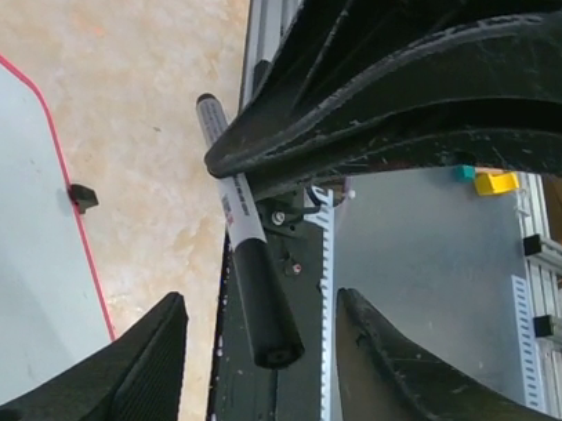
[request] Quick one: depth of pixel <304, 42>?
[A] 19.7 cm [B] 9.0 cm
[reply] [A] 19.7 cm
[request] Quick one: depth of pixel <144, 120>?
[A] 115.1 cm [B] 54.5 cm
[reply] [B] 54.5 cm
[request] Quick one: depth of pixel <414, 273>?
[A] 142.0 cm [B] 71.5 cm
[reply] [B] 71.5 cm
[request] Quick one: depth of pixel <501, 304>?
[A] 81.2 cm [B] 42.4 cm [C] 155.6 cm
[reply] [A] 81.2 cm
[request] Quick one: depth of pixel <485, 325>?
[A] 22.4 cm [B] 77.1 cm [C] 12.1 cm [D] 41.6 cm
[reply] [B] 77.1 cm
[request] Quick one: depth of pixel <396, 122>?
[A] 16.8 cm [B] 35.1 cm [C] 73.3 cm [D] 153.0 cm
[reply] [A] 16.8 cm
